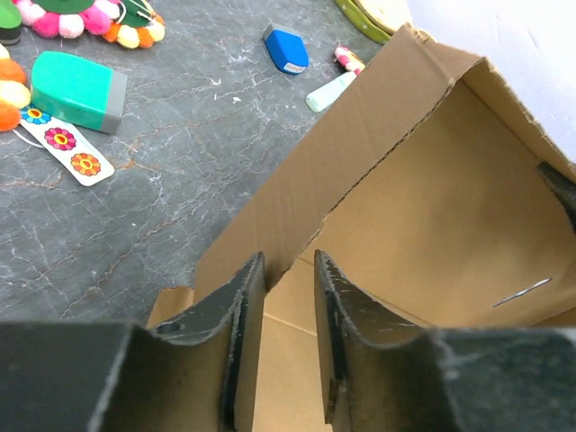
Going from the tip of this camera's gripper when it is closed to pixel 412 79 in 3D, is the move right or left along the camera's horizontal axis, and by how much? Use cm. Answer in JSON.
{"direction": "right", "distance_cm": 4.8}

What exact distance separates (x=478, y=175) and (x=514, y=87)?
0.532 meters

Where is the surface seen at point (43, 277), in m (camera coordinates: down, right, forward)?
(0.033, -0.135, 0.189)

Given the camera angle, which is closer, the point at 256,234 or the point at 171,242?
the point at 256,234

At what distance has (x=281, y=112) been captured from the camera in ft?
1.215

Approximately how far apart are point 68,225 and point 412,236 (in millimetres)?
223

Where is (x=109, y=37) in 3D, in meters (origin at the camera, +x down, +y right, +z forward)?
(-0.137, -0.140, 0.266)

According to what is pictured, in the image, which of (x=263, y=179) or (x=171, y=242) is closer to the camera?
(x=171, y=242)

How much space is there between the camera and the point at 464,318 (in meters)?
0.307

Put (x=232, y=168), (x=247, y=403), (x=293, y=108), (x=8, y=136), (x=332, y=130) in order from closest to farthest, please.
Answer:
(x=247, y=403)
(x=332, y=130)
(x=8, y=136)
(x=232, y=168)
(x=293, y=108)

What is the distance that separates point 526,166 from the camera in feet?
0.706

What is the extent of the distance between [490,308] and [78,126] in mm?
348

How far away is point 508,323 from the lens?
0.313 m

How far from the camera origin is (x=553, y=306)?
298mm

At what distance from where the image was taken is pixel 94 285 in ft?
0.662

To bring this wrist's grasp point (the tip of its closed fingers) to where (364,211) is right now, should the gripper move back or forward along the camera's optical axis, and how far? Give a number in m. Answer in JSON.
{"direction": "forward", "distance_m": 0.090}

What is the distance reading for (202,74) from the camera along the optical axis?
0.324m

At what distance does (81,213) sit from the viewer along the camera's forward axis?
21.3cm

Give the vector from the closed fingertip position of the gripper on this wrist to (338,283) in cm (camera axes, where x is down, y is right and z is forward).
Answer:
(0.2, 1.6, -4.1)

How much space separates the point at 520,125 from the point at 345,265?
14.2cm

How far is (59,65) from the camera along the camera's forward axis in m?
0.221

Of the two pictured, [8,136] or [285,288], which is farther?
[285,288]

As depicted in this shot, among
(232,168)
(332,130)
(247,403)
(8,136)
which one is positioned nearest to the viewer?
(247,403)

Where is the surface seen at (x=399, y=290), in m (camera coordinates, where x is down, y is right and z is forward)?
(0.059, 0.086, 0.286)

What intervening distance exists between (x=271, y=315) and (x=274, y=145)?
0.545 ft

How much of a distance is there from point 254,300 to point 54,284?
0.133 metres

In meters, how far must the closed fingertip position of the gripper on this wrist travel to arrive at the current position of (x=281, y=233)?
0.016
